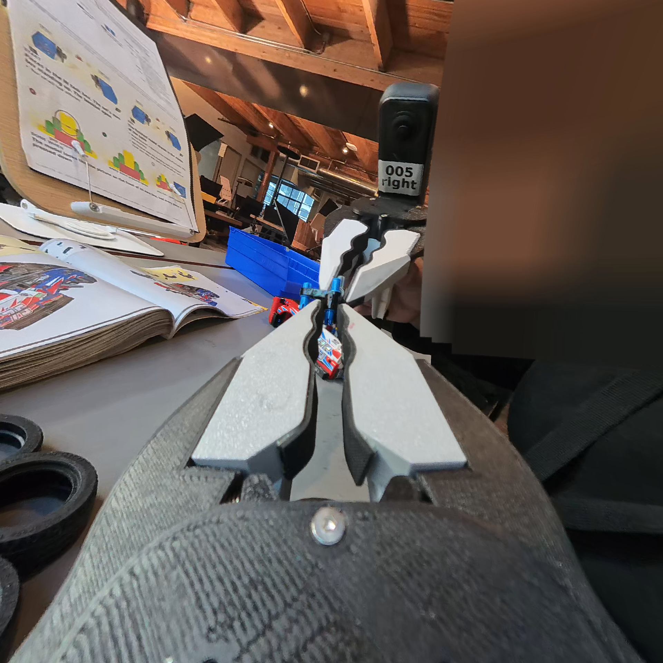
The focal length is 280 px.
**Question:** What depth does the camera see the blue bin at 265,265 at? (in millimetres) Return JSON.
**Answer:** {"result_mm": 685}

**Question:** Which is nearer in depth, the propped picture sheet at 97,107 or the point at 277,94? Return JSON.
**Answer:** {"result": "propped picture sheet at 97,107"}

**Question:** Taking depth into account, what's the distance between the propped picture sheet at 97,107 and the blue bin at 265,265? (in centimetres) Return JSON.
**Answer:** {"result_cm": 37.2}

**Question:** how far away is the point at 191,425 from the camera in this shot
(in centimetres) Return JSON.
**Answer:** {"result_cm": 7.2}

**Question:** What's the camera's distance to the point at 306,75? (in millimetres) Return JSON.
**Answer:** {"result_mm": 4156}

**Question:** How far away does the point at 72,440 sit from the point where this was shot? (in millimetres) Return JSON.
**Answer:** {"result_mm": 161}

